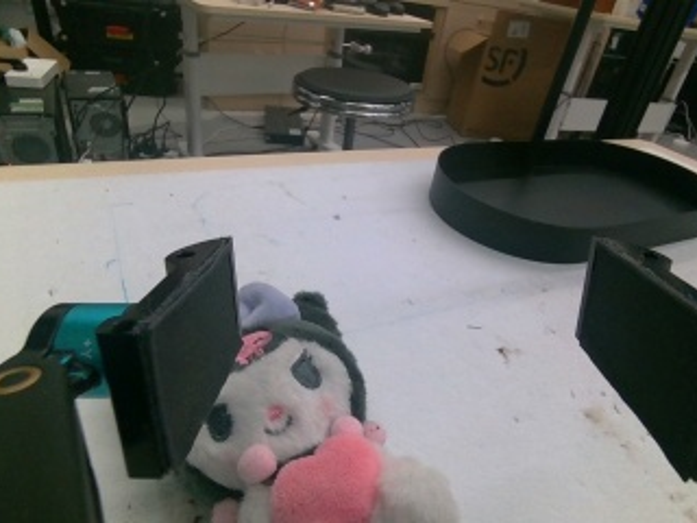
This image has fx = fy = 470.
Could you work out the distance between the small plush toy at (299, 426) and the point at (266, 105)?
approx 236.6 cm
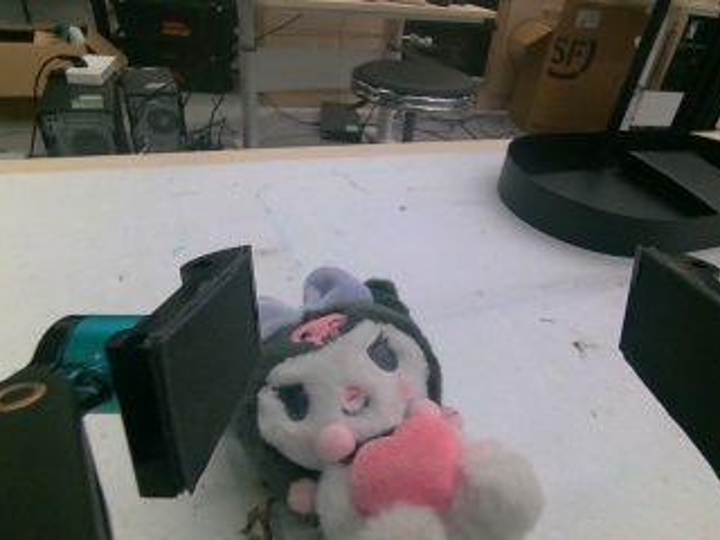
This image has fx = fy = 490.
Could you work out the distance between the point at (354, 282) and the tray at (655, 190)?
approx 36.3 cm
